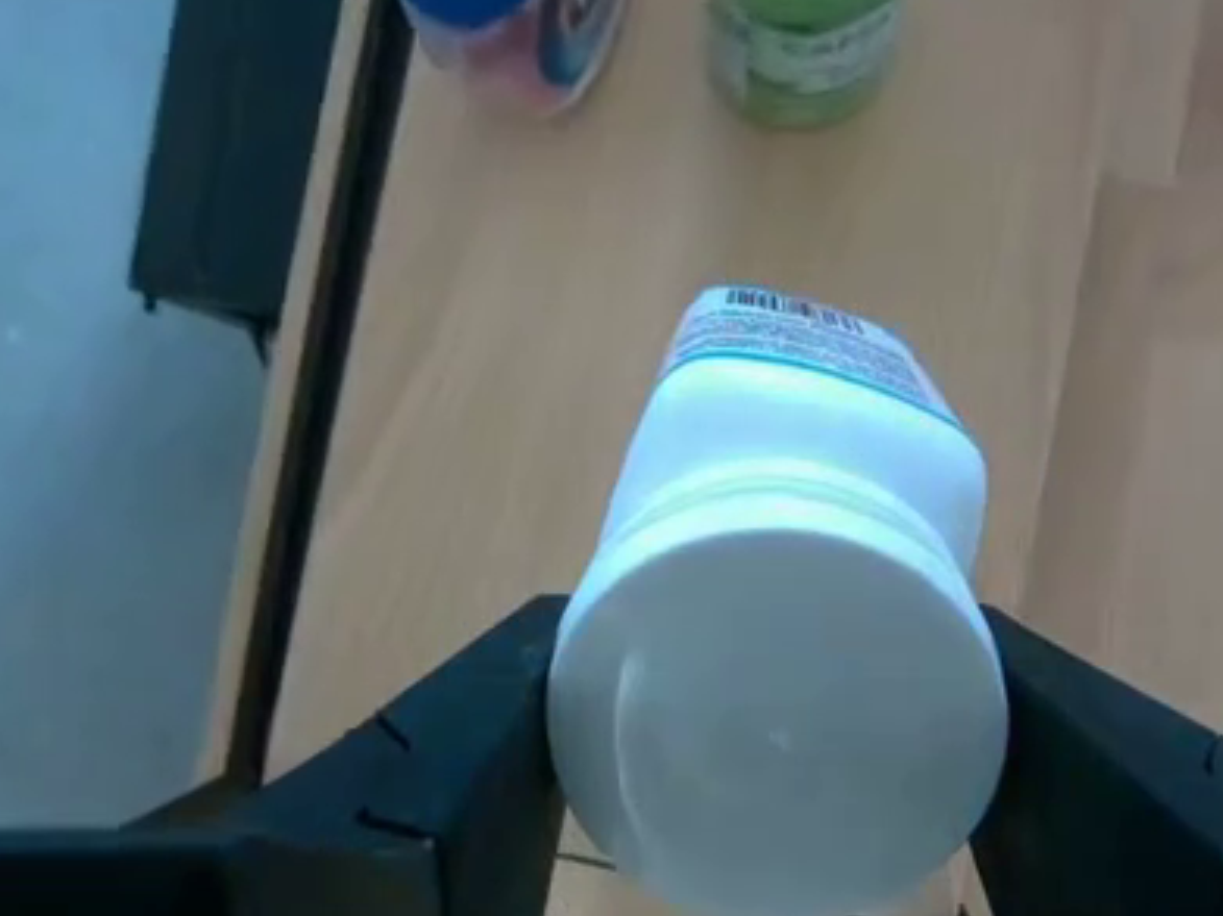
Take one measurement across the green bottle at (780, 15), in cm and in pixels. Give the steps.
Real size: about 4.3 cm
Edges: (711, 15), (899, 15)
Apparent size = 899 - 711 = 188 px
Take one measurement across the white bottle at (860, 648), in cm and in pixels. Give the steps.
Real size: about 3.7 cm
Edges: (598, 545), (1006, 705)
Apparent size = sqrt((1006 - 598)^2 + (705 - 545)^2) = 438 px
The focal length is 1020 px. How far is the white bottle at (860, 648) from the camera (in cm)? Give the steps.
Distance from the camera = focal length * real size / apparent size = 1020 * 3.7 / 438 = 8.6 cm
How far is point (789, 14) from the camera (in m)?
0.22
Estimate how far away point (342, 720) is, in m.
0.29
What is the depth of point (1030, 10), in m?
0.29
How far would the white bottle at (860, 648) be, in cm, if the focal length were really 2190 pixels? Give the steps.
Distance from the camera = focal length * real size / apparent size = 2190 * 3.7 / 438 = 18.5 cm
